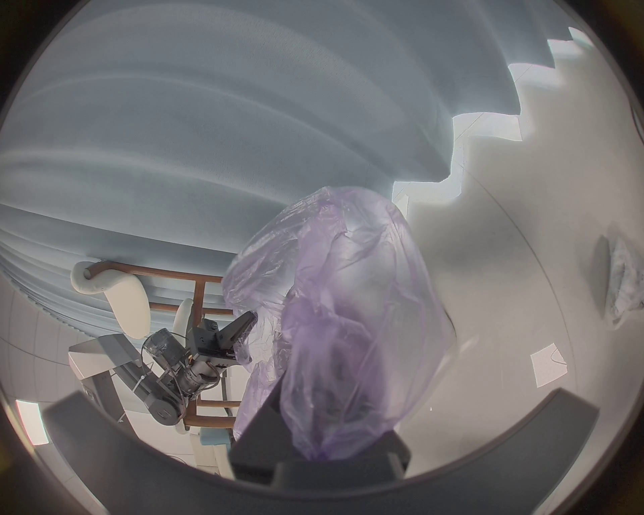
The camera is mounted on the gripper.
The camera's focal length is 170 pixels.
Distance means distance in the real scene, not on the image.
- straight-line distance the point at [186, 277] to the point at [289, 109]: 47.3cm
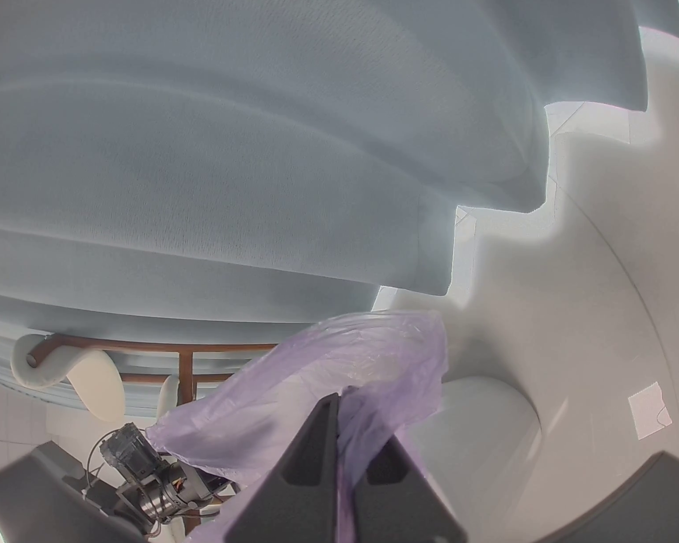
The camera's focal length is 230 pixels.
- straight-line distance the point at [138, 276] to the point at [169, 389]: 26.3cm
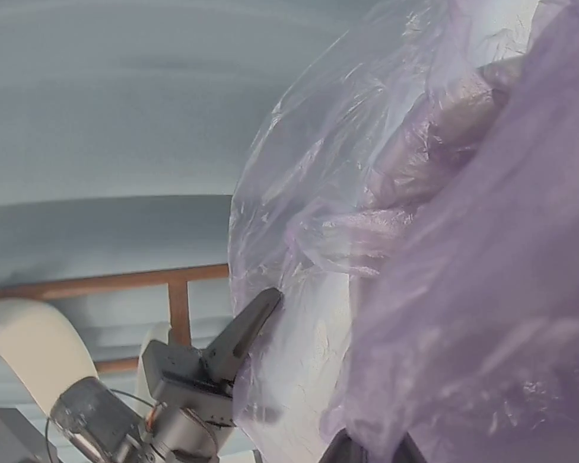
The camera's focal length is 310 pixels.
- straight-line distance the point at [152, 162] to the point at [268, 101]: 15.1cm
